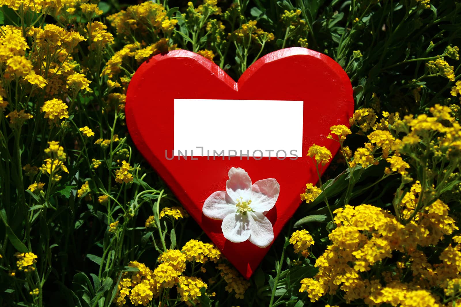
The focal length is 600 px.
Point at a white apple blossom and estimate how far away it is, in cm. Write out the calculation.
Pixel: (244, 208)
Edges: (231, 168), (257, 246)
Apparent size = √((257 - 231)² + (246 - 168)²) = 82 px
True size ≈ 4.7 cm
Distance = focal length × true size / apparent size = 600 × 4.7 / 82 = 34.4 cm
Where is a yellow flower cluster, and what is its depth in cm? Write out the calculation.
Pixel: (251, 34)
Edges: (229, 33), (273, 34)
Apparent size = √((273 - 229)² + (34 - 33)²) = 44 px
True size ≈ 2.7 cm
Distance = focal length × true size / apparent size = 600 × 2.7 / 44 = 36.8 cm
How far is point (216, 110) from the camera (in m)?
0.360
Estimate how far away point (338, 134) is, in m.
0.328
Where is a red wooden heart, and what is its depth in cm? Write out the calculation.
Pixel: (251, 86)
Edges: (135, 143), (352, 110)
Apparent size = √((352 - 135)² + (143 - 110)²) = 219 px
True size ≈ 13.1 cm
Distance = focal length × true size / apparent size = 600 × 13.1 / 219 = 35.9 cm
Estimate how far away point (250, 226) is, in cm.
34.8
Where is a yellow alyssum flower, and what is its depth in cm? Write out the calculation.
Pixel: (200, 251)
Edges: (182, 248), (220, 255)
Apparent size = √((220 - 182)² + (255 - 248)²) = 39 px
True size ≈ 2.2 cm
Distance = focal length × true size / apparent size = 600 × 2.2 / 39 = 33.8 cm
